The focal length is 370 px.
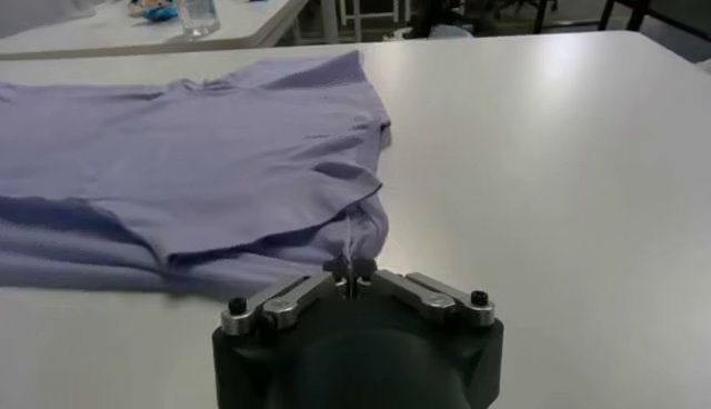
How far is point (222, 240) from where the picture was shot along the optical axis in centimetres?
26.8

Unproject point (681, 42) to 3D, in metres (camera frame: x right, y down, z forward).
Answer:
(2.145, -1.103, 2.437)

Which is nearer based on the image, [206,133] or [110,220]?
[110,220]

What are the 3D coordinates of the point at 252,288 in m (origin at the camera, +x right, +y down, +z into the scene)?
(-0.073, 0.054, 0.250)

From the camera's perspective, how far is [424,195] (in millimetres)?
285

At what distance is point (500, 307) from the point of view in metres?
0.206

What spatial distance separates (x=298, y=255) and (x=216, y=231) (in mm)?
61

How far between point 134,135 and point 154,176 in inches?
3.98

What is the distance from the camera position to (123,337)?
20.8 centimetres

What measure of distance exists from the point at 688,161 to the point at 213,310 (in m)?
0.371

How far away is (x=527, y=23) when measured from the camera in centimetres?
303.5

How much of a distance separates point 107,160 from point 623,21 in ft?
12.208

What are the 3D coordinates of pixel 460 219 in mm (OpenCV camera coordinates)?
(72, 8, 262)

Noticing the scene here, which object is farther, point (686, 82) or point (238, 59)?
point (238, 59)

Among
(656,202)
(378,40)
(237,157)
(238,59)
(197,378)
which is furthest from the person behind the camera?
(378,40)

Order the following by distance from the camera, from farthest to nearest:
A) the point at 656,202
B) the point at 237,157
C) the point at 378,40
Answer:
the point at 378,40 → the point at 237,157 → the point at 656,202

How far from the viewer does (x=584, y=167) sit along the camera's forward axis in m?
0.297

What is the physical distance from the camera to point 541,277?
0.219 m

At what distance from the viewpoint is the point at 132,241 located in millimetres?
265

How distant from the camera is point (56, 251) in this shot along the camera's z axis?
26.1 cm

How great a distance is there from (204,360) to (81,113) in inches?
16.29

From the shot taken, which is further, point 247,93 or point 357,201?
point 247,93

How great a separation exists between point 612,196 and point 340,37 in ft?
10.790
